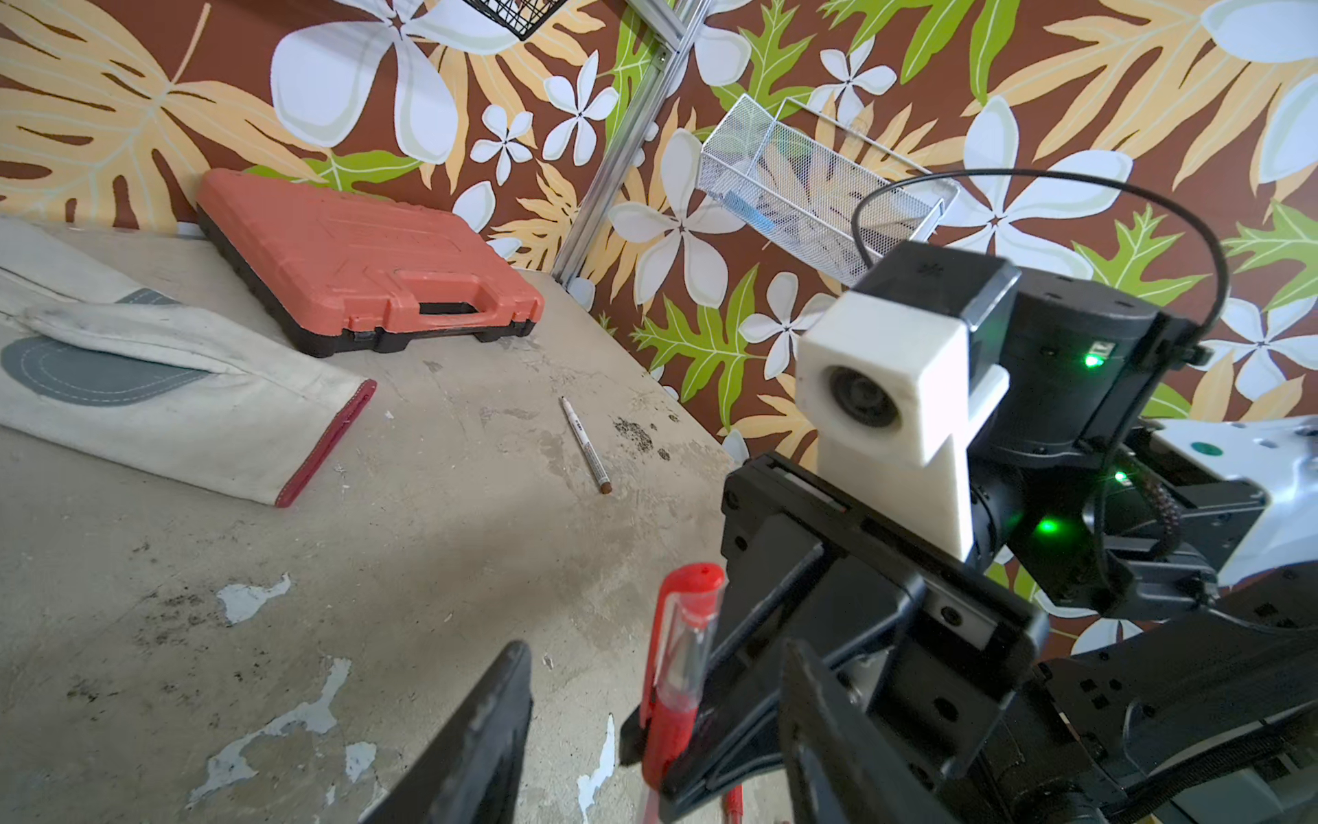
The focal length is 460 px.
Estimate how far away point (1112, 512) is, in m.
0.19
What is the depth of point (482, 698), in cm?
7.6
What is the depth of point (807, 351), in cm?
11.1
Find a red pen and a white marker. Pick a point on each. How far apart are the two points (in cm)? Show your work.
Red pen: pixel (692, 585), depth: about 9.4 cm
White marker: pixel (579, 430), depth: about 49.7 cm
Offset across the image: about 9.1 cm
Depth offset = 49.7 - 9.4 = 40.3 cm
Total distance = sqrt(offset across the image^2 + depth offset^2) = sqrt(9.1^2 + 40.3^2) = 41.3 cm
